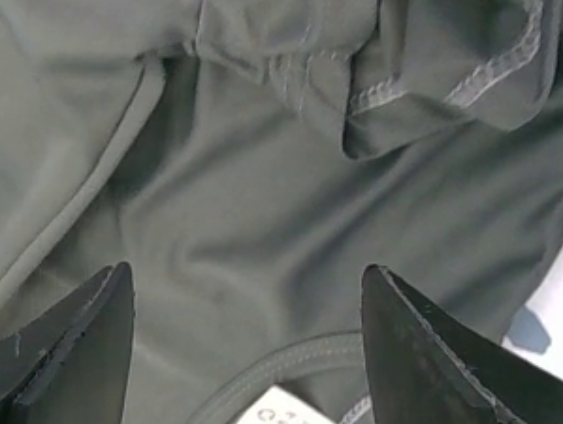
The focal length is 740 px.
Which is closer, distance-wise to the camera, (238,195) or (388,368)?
(388,368)

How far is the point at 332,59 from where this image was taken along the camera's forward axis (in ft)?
0.74

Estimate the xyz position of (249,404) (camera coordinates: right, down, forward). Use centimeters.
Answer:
(-1.3, 7.5, 29.1)

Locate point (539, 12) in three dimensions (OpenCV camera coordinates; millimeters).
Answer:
(64, -49, 183)

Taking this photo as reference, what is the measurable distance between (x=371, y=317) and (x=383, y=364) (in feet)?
0.04

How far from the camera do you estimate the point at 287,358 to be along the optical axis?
279mm

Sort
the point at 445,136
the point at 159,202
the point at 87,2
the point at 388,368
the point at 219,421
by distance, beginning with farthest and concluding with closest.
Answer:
the point at 219,421, the point at 159,202, the point at 87,2, the point at 445,136, the point at 388,368

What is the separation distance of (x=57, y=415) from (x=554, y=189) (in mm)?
178

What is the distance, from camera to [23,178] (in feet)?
0.95

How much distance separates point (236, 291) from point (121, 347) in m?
0.14

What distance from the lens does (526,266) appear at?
237 millimetres

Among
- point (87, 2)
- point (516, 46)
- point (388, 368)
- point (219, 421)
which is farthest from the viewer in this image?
point (219, 421)

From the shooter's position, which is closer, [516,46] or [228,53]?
[516,46]

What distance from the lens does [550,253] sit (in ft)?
0.76

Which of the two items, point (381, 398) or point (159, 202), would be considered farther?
point (159, 202)

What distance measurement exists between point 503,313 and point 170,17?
147 millimetres

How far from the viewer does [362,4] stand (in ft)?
0.68

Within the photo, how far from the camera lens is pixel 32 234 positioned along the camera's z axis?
11.52 inches

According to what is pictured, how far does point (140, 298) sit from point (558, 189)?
0.527ft

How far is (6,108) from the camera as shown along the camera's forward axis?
27.5 cm

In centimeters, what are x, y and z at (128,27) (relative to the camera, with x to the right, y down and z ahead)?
(-5.2, -6.3, 25.1)

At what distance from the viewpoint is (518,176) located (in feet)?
0.75
